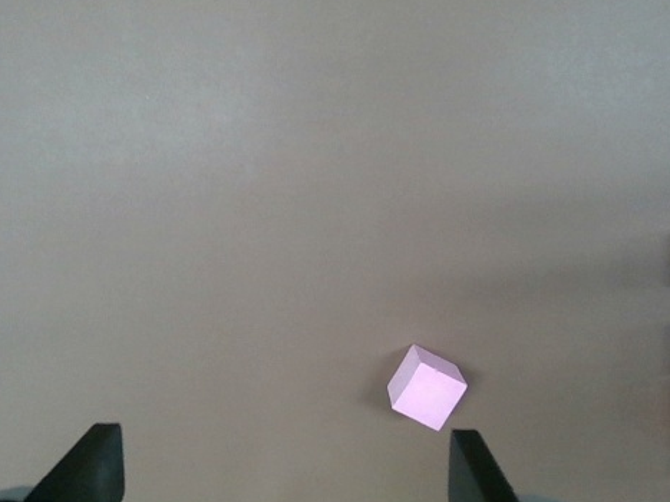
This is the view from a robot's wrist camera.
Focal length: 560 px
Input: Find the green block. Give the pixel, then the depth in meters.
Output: I can't answer that: there isn't a green block in the photo.
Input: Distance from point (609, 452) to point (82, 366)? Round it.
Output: About 0.66 m.
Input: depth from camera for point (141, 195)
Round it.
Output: About 0.64 m.
